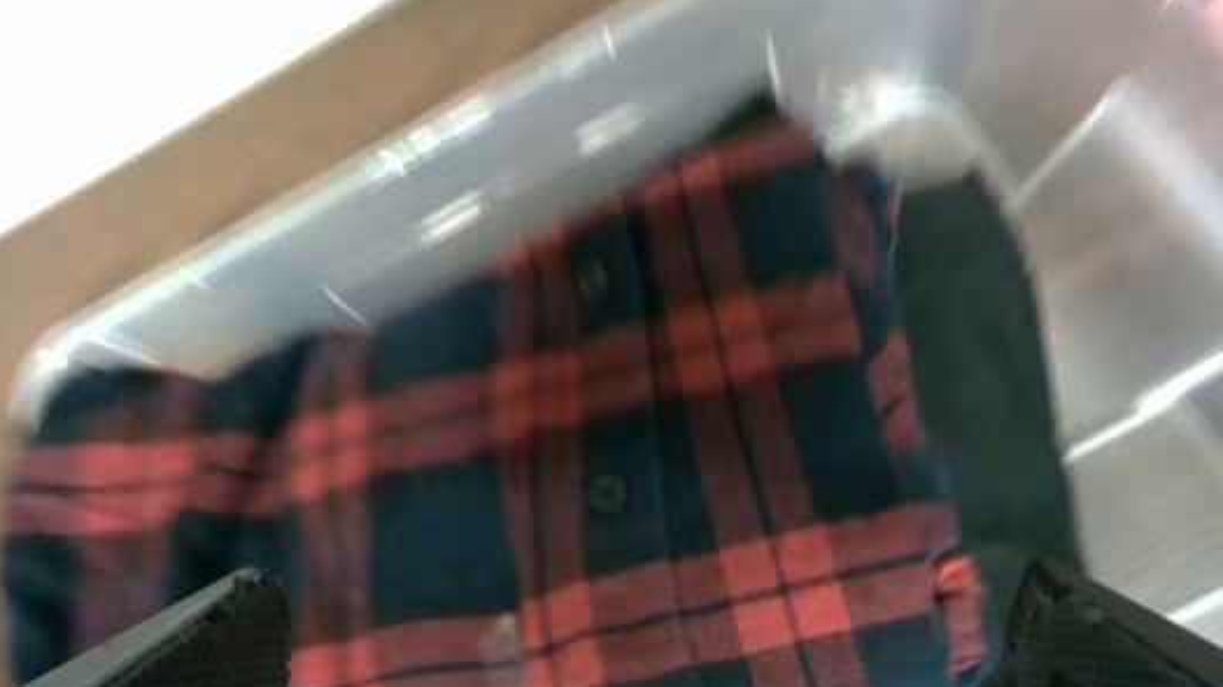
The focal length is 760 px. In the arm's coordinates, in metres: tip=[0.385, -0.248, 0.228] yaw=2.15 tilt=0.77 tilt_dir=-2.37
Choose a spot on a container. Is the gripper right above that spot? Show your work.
Container: pixel (991, 43)
Going straight down, the gripper lands at: (704, 587)
Gap right in the image ≈ 0.110 m
Gap up in the image ≈ 0.199 m
Image right, in the arm's axes = (cos(yaw), sin(yaw)) = (cos(2.15), sin(2.15)) = (-0.547, 0.837)
Image up, in the arm's axes = (-sin(yaw), cos(yaw)) = (-0.837, -0.547)
Move = gap right × image right + gap up × image up = 0.110 × (-0.547, 0.837) + 0.199 × (-0.837, -0.547) = (-0.227, -0.017) m
Target = tip + move = (0.385, -0.248) + (-0.227, -0.017) = (0.158, -0.265) m
Length of the move = √((-0.227)² + (-0.017)²) = 0.228 m
Lined up (within 0.02 m)? 0.228 ≥ 0.02, so no
